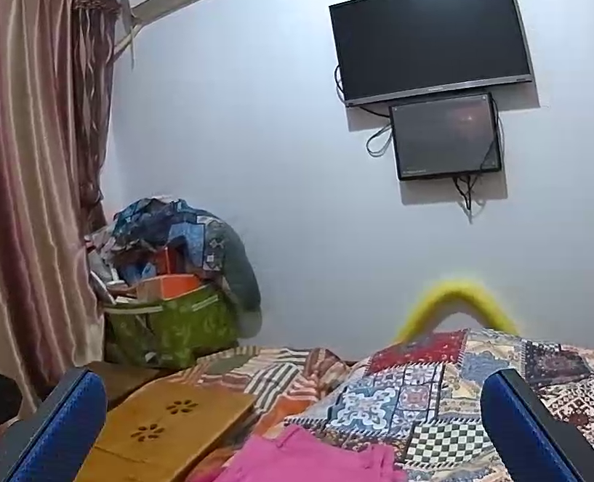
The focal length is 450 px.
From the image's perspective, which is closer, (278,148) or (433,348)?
(433,348)

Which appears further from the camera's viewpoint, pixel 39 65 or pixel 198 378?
pixel 39 65

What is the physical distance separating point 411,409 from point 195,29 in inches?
77.35

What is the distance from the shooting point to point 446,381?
84.0cm

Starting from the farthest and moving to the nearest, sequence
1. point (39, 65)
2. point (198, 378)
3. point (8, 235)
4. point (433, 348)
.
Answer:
point (39, 65)
point (8, 235)
point (198, 378)
point (433, 348)

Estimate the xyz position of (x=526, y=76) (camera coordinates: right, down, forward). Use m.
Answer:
(0.818, -0.589, 1.377)

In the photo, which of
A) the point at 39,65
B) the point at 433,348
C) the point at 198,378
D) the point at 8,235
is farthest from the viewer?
the point at 39,65

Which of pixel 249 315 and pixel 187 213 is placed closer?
pixel 187 213

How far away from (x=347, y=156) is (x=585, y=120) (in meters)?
0.965

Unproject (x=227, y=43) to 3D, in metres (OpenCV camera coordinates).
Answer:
(-0.324, -0.929, 1.950)

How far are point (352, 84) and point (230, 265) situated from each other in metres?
0.928

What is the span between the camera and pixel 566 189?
4.724 feet

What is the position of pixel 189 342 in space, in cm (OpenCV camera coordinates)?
(-44.3, 42.0, 178.6)

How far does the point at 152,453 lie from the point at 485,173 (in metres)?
1.428

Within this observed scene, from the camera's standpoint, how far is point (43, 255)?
175.4 centimetres

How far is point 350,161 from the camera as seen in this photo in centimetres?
180.0

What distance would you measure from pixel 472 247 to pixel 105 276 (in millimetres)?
1604

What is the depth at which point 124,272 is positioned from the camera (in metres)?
1.975

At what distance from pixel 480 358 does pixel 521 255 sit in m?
0.828

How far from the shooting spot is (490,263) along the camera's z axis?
63.56 inches

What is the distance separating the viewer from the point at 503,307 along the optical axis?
1.617m

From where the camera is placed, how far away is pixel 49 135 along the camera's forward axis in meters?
1.860

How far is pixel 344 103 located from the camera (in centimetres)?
175.5
